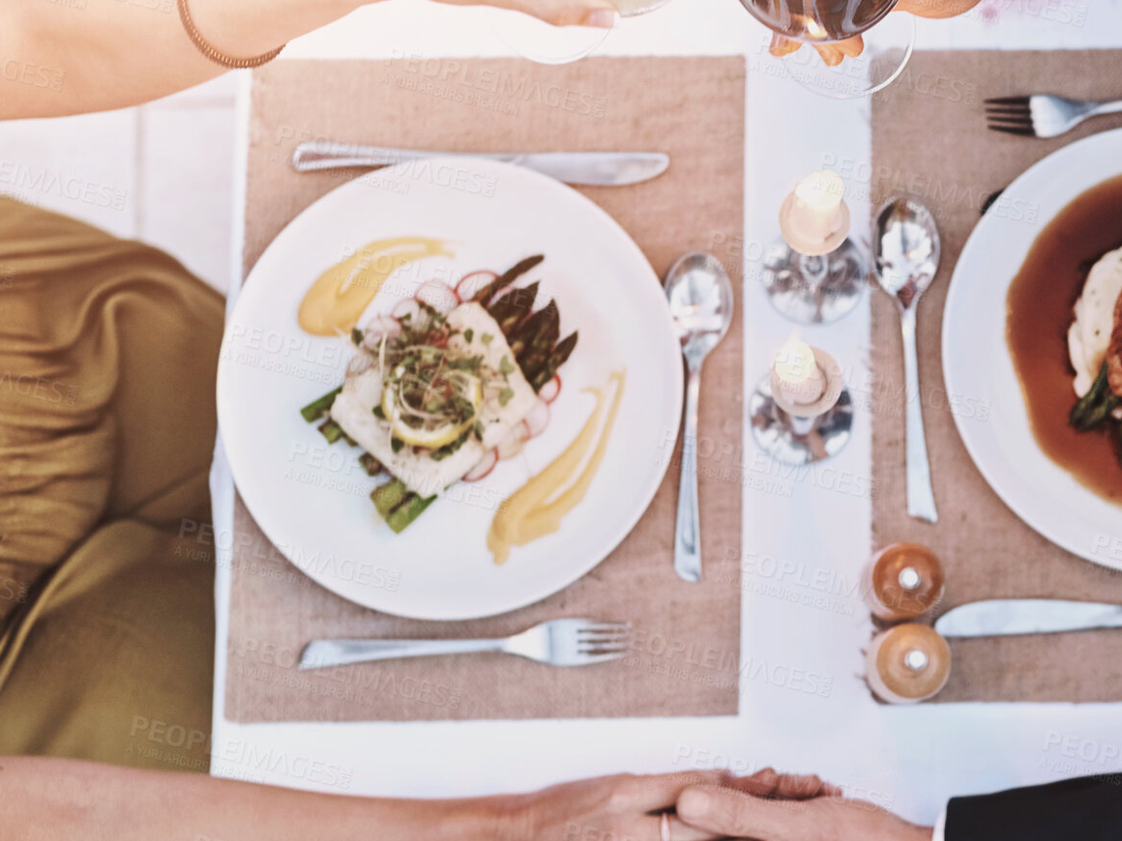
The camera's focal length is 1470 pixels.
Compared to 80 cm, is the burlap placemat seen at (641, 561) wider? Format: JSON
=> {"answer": false}
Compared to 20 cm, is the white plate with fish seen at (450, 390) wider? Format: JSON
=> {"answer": true}
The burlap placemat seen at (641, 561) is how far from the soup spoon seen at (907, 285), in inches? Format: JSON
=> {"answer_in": 9}
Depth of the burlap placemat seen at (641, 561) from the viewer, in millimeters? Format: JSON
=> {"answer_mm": 896}
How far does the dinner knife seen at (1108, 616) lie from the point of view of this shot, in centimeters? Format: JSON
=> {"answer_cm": 89}
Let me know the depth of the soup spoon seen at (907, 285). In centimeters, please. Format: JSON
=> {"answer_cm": 90}
